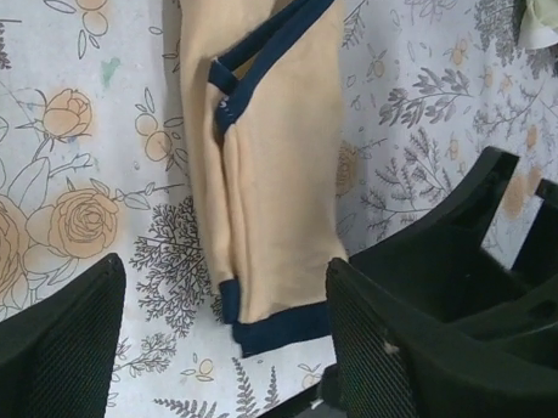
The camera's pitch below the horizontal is 45 deg.
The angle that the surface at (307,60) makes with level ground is 1 deg.
